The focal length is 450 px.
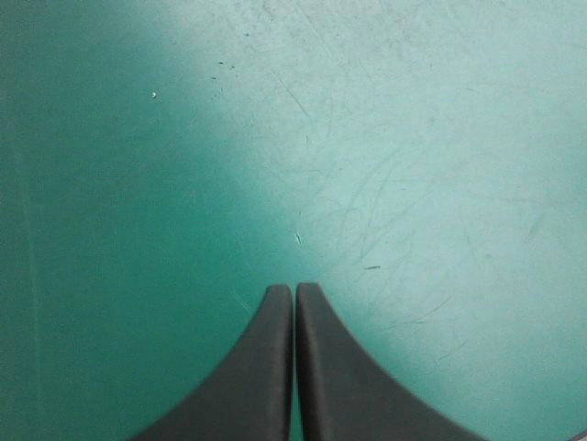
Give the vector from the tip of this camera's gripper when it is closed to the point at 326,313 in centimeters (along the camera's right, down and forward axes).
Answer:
(0.6, -0.6, -2.1)

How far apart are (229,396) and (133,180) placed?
286mm

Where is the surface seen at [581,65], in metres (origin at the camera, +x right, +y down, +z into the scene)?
(0.189, -0.086, 0.297)

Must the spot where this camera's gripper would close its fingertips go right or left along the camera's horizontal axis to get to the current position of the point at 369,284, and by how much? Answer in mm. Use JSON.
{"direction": "right", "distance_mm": 48}

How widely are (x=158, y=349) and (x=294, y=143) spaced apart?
0.164 m

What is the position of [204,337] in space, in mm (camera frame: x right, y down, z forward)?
(-54, 89, 291)

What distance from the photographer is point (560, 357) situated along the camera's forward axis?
0.254 m

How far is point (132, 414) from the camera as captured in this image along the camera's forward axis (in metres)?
0.285

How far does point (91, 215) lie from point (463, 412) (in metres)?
0.273

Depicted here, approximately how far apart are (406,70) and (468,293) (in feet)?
0.510

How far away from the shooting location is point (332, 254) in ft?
0.958

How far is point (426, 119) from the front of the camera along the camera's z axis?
306 millimetres

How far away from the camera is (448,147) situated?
0.298 m

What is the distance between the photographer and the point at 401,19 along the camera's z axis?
33.0cm

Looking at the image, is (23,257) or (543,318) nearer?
(543,318)

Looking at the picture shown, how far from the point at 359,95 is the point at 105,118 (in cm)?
19.3

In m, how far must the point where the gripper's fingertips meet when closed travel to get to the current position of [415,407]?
0.057

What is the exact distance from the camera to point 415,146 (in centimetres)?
30.3

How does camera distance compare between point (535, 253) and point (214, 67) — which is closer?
point (535, 253)

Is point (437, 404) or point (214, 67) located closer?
point (437, 404)

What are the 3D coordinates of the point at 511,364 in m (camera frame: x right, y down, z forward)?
(0.124, 0.093, 0.257)

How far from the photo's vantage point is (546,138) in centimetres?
28.9

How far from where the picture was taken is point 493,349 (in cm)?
26.1

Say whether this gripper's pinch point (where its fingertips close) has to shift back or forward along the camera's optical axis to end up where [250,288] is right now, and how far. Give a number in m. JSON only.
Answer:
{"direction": "forward", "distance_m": 0.175}

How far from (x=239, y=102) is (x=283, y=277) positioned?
0.134 m
